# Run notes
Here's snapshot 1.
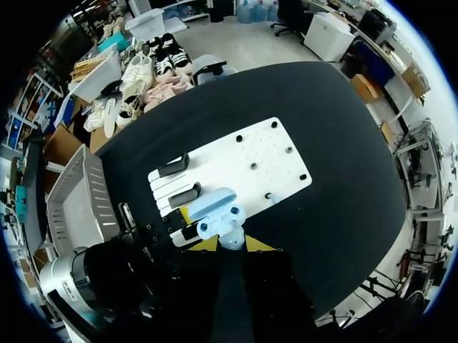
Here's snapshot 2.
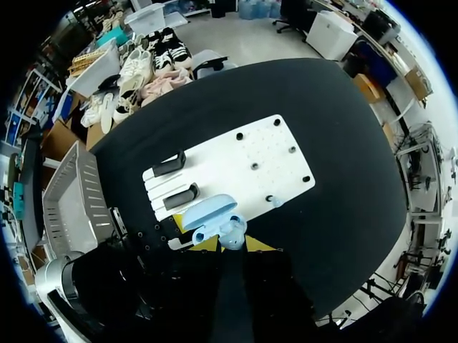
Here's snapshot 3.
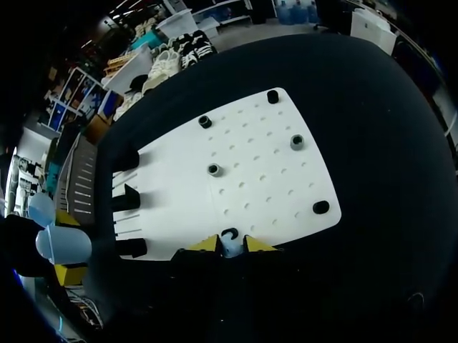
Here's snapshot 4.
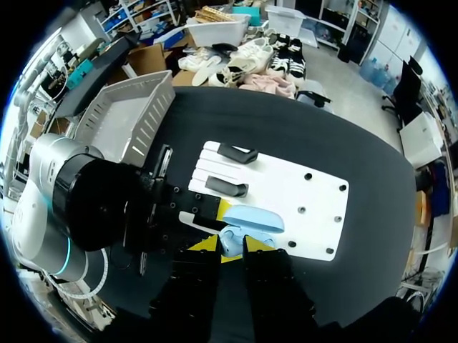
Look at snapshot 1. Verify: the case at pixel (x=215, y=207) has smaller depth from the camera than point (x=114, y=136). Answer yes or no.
yes

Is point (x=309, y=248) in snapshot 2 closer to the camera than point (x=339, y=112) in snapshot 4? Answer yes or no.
yes

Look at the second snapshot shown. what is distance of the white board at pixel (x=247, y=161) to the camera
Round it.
26 centimeters

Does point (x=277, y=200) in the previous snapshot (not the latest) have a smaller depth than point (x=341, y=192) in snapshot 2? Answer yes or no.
yes

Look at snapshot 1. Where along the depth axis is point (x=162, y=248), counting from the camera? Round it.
26 centimeters

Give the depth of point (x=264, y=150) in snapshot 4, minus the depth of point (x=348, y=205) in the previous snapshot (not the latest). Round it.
17 centimeters

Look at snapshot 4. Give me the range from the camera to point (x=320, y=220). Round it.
23 centimeters

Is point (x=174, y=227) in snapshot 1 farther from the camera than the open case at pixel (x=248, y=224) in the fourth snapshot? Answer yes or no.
yes

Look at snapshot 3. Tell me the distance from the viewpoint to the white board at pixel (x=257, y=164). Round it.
14 centimeters

